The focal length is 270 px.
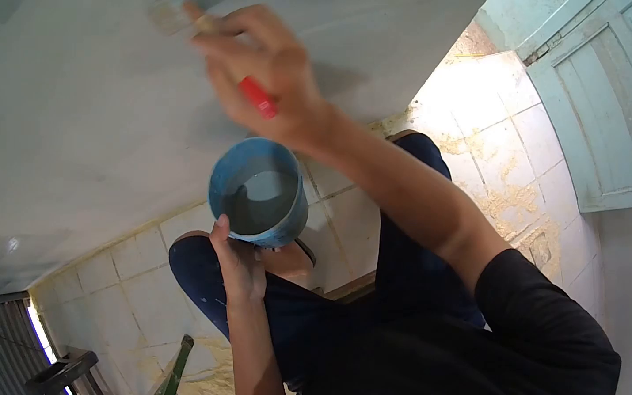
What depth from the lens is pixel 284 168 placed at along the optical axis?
46.4cm

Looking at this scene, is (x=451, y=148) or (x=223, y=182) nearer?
(x=223, y=182)

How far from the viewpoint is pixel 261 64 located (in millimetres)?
173

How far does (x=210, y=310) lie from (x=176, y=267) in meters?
0.090

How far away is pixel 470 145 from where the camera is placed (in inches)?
36.19

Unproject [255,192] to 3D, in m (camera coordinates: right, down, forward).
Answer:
(-0.105, -0.008, 0.467)

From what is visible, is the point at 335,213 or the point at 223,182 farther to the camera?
the point at 335,213

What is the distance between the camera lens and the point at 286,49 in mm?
182

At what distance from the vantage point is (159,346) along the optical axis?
865mm

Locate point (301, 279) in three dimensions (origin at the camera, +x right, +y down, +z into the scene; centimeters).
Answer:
(-4.3, 24.5, 79.0)

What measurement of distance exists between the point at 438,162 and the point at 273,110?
0.276 m

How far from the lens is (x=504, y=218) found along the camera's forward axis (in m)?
0.887

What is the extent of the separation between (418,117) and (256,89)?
894 millimetres

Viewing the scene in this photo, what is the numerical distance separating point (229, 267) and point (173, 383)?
2.150 ft

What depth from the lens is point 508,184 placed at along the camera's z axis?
898 mm

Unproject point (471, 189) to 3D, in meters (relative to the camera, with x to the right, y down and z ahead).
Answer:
(0.585, -0.025, 0.909)

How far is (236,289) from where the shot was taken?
34.6 centimetres

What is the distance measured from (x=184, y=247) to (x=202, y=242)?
0.040 meters

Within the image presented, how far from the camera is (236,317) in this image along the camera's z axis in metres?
0.350

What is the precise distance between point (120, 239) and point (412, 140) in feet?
3.560
